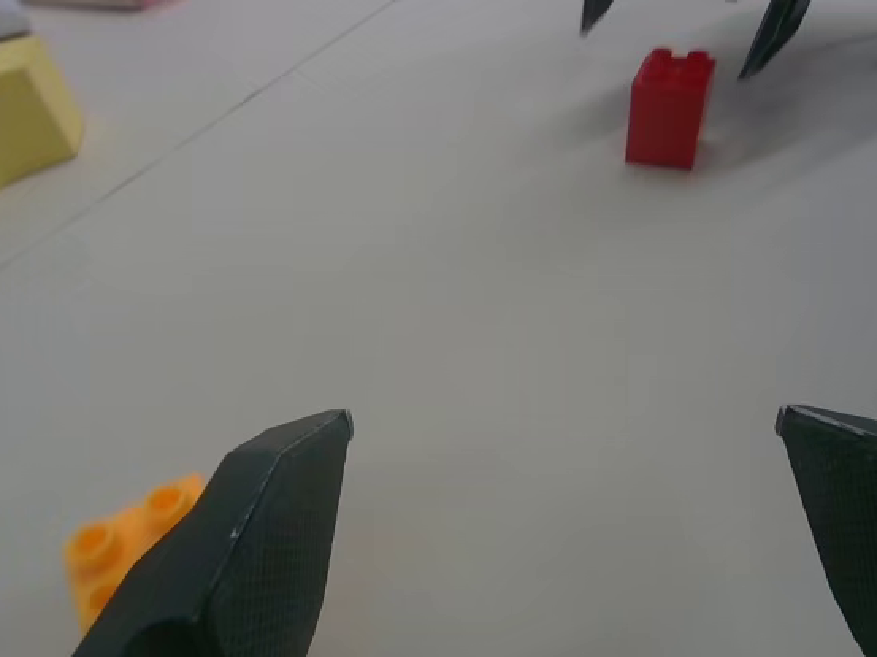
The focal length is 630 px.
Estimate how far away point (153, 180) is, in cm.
31.6
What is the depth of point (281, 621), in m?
0.067
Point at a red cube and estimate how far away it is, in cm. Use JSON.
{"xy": [671, 86], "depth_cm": 25.9}
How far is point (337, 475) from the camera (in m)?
0.091
